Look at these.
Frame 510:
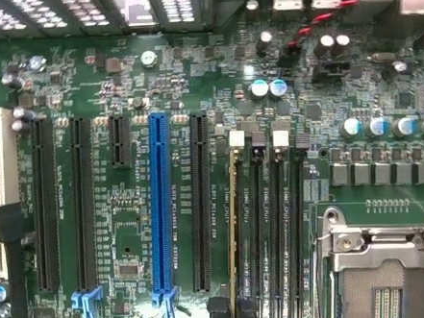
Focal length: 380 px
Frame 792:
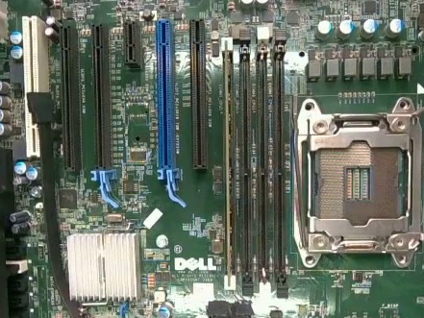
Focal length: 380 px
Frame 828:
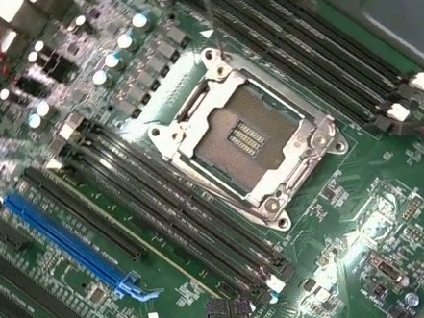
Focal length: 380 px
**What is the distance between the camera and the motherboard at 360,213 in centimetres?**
22.2 centimeters.

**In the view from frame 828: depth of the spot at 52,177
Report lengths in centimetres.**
23.7 centimeters.

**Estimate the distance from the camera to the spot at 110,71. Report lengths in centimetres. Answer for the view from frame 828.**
23.6 centimeters.

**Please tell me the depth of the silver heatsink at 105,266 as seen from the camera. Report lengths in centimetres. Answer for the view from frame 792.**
23.0 centimeters.

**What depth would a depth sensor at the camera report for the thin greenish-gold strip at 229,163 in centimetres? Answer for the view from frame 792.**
23.5 centimeters.

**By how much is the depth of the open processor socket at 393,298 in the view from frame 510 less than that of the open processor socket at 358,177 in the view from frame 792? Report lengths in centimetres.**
3.9 centimeters.

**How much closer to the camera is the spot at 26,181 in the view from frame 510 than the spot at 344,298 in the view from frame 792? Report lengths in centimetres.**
3.2 centimeters.

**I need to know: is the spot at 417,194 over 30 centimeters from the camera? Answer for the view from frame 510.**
No.

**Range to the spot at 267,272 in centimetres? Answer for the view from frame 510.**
19.2 centimeters.

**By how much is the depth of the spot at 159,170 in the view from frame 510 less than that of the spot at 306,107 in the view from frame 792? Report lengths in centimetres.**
4.6 centimeters.

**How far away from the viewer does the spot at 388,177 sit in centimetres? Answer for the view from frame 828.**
22.1 centimeters.

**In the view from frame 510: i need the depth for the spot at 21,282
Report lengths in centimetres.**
18.7 centimeters.

